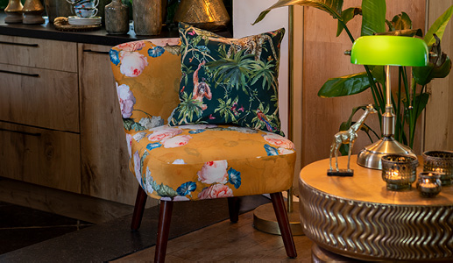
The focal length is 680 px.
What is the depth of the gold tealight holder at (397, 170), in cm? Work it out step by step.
Edges: (381, 172), (416, 172)
True size: about 10.6 cm
Size in the image = 416 - 381 = 35 px
Distance = focal length * true size / size in the image = 680 * 10.6 / 35 = 205.9 cm
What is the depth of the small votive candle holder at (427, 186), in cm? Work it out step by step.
Edges: (429, 171), (429, 197)
True size: about 7.5 cm
Size in the image = 197 - 171 = 26 px
Distance = focal length * true size / size in the image = 680 * 7.5 / 26 = 196.2 cm
